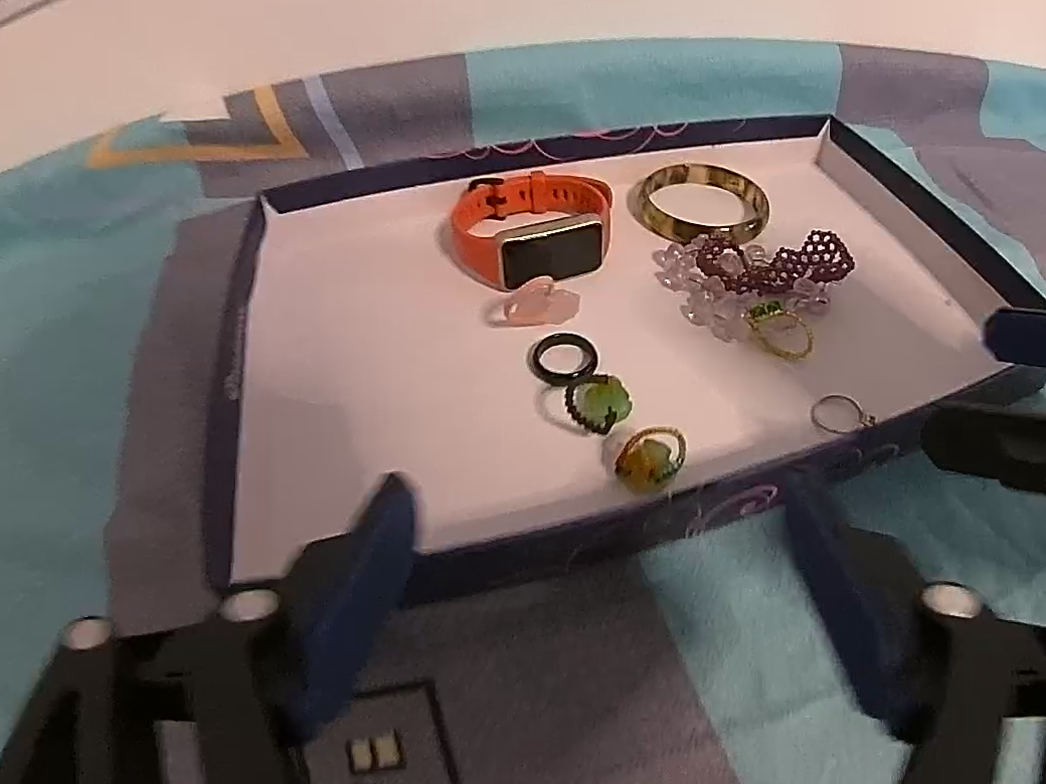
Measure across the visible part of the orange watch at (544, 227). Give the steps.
Real span ≈ 6.1 cm
Edge pixels: (453, 240), (609, 218)
Apparent span = √((609 - 453)² + (240 - 218)²) = 158 px
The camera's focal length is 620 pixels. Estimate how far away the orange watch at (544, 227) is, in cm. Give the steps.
Depth = focal length · real span / apparent span = 620 · 6.1 / 158 = 23.9 cm
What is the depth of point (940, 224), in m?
0.26
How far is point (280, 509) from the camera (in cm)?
16.2
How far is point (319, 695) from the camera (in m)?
0.06
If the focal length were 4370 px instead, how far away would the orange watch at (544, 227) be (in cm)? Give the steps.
Depth = focal length · real span / apparent span = 4370 · 6.1 / 158 = 168.7 cm
